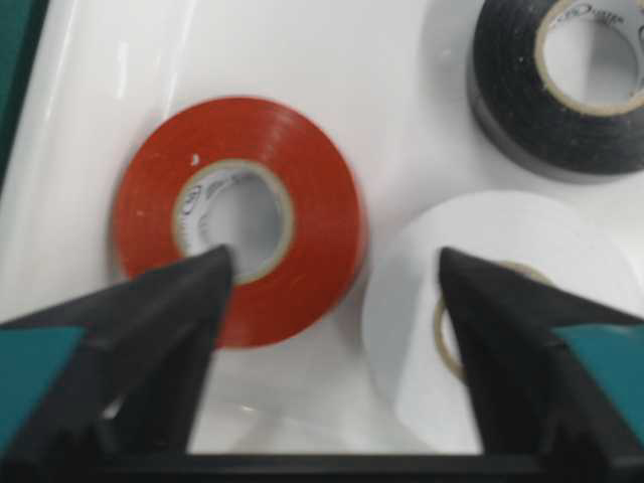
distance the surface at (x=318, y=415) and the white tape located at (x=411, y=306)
Approximately 4.8 cm.
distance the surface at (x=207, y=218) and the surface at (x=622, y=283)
approx 12.1 cm
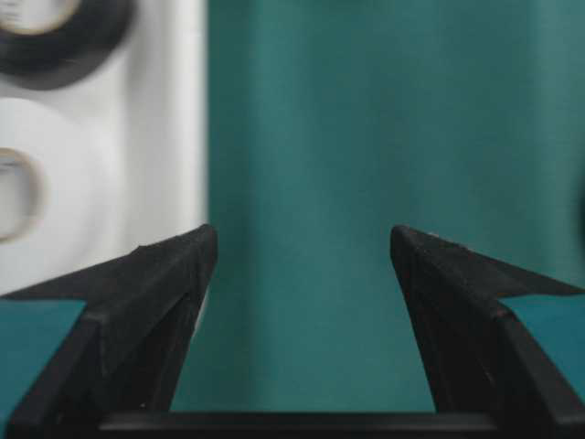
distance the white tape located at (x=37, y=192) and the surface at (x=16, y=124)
Approximately 2.7 cm.
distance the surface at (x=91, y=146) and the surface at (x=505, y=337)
approx 18.5 cm
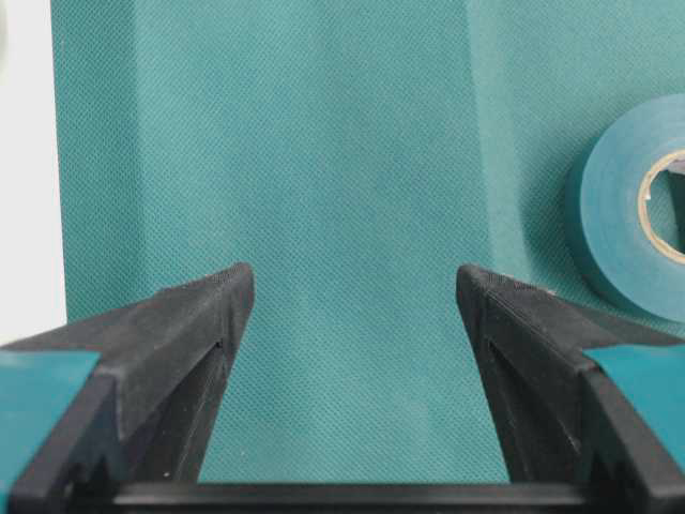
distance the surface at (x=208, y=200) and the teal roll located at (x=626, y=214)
Approximately 13.4 cm.
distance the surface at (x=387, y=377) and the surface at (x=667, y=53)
approx 14.8 cm
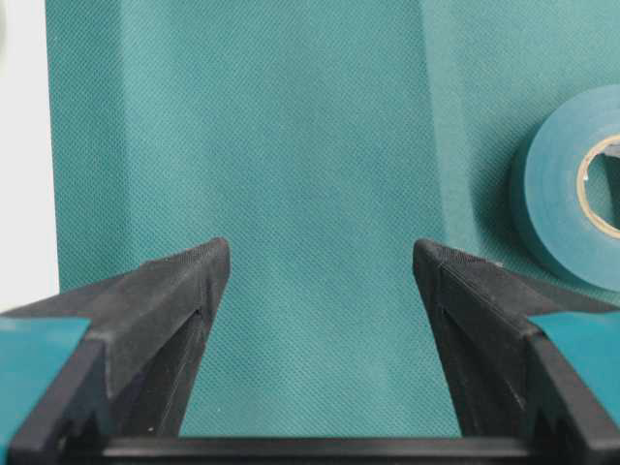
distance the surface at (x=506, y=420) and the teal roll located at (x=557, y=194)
Approximately 11.1 cm.
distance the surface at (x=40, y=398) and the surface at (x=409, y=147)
approx 17.0 cm
